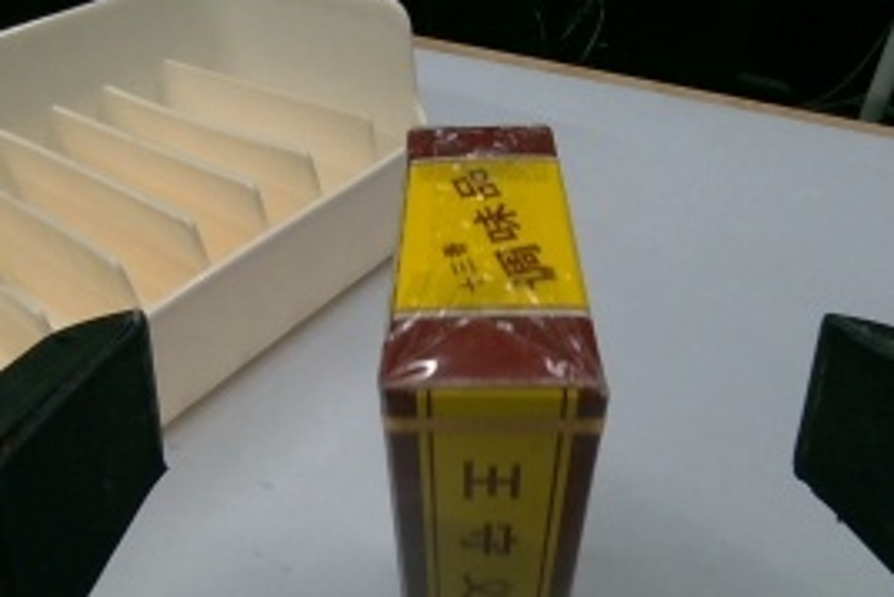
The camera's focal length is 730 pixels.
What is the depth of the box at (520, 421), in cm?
6.4
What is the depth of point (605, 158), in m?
0.350
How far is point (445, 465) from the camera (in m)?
0.076
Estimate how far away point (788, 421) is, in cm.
22.0
